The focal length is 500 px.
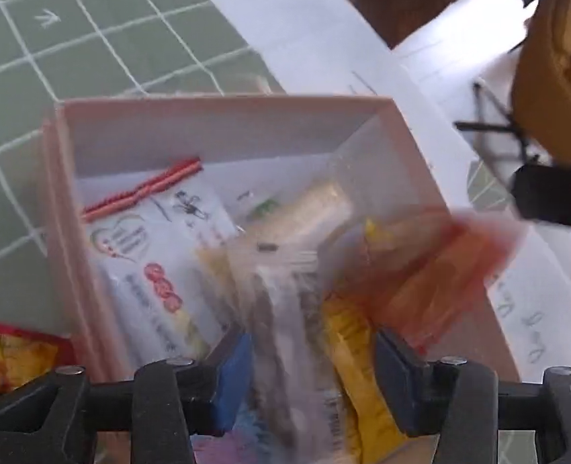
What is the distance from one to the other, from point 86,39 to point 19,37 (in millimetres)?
44

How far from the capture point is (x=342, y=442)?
220mm

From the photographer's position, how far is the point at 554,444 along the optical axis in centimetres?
7.2

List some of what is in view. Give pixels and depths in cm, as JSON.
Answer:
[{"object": "red zip strip", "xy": [145, 187], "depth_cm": 24.8}, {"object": "pink box", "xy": [218, 124], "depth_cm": 24.9}]

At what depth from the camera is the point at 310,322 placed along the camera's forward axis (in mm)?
229

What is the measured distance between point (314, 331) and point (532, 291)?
27.4 cm

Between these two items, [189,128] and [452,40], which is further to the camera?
[452,40]

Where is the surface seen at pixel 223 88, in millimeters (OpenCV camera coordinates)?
(-42, -94, 323)

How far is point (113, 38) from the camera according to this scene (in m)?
0.291

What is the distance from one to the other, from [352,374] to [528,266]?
262mm

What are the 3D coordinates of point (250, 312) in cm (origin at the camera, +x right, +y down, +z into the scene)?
(-1.6, 3.6, 22.4)

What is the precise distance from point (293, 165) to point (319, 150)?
2.1 centimetres

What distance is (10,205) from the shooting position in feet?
0.722

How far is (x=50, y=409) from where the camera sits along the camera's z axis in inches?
3.37

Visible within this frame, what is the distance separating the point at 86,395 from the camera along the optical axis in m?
0.088

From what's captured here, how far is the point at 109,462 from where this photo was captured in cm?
18.9

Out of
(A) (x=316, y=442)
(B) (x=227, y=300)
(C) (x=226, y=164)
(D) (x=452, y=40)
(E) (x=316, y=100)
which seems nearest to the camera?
(A) (x=316, y=442)

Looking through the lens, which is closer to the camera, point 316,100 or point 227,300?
point 227,300
